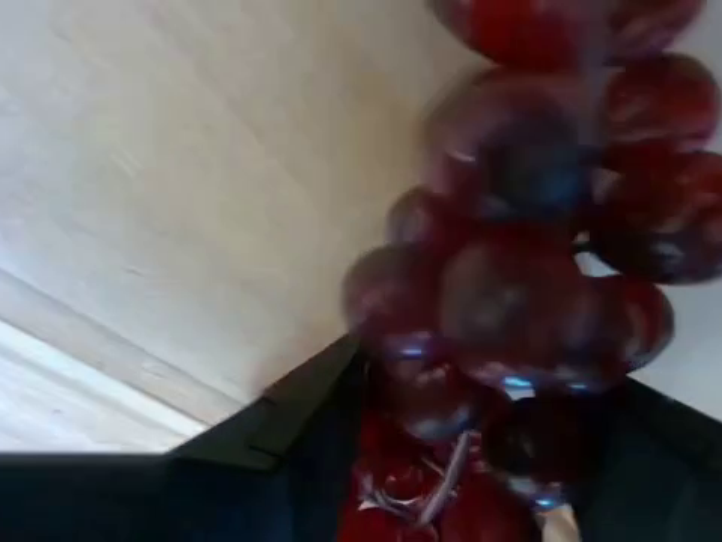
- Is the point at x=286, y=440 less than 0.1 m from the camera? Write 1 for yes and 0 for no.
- 1
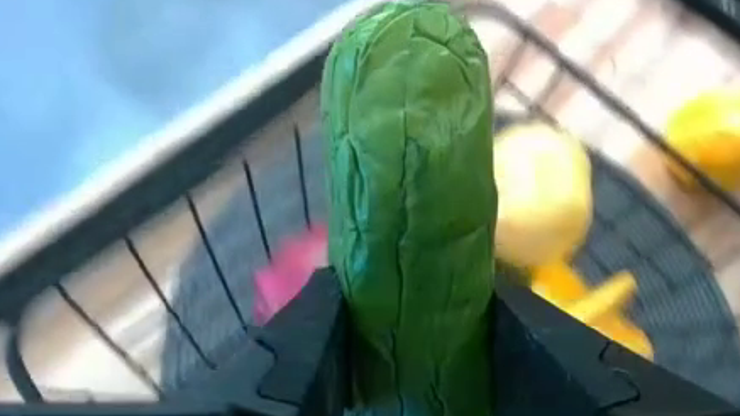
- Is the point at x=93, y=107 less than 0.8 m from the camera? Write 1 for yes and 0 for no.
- 0
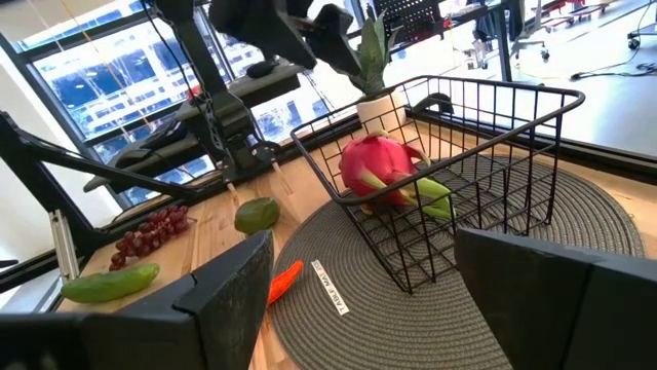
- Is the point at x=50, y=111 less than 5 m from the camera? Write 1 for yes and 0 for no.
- 1
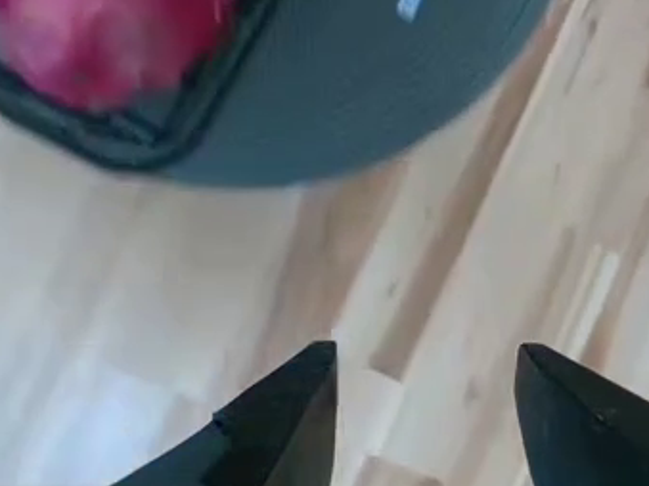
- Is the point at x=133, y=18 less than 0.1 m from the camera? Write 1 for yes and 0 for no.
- 0
